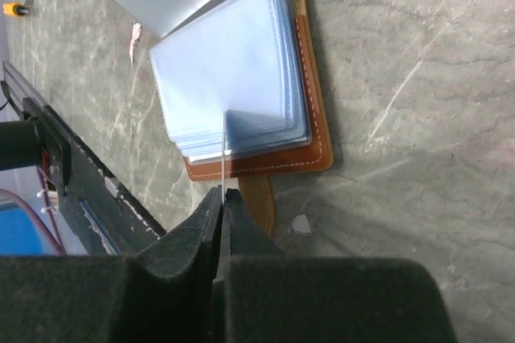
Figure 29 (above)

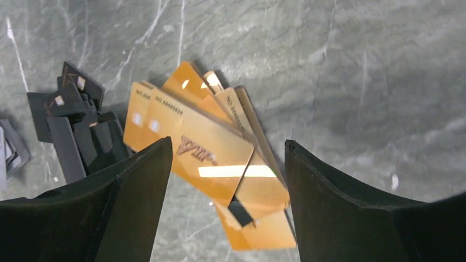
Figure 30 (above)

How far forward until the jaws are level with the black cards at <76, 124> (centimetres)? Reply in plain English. Something like 6.3 centimeters.
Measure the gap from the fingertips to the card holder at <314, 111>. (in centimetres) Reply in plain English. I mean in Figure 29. Distance is 5.1 centimeters.
